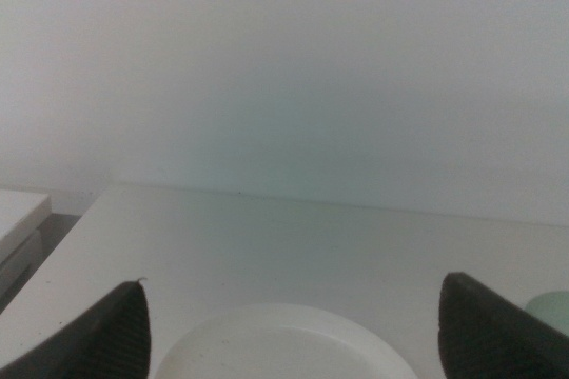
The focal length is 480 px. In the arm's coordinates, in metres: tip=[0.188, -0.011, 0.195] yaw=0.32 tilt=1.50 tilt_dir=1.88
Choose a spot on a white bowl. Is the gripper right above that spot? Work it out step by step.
White bowl: at (279, 342)
Going straight down, the gripper lands: below the picture
Offset right in the picture ≈ 0.025 m
Offset up in the picture ≈ 0.212 m
Picture right, in the arm's axes = (cos(yaw), sin(yaw)) = (cos(0.32), sin(0.32)) = (0.949, 0.315)
Picture up, in the arm's axes = (-sin(yaw), cos(yaw)) = (-0.315, 0.949)
Move = offset right × picture right + offset up × picture up = 0.025 × (0.949, 0.315) + 0.212 × (-0.315, 0.949) = (-0.043, 0.209) m
Target = tip + move = (0.188, -0.011) + (-0.043, 0.209) = (0.145, 0.198) m
Length of the move = √((-0.043)² + 0.209²) = 0.213 m
Lined up (within 0.02 m)? 0.213 ≥ 0.02, so no
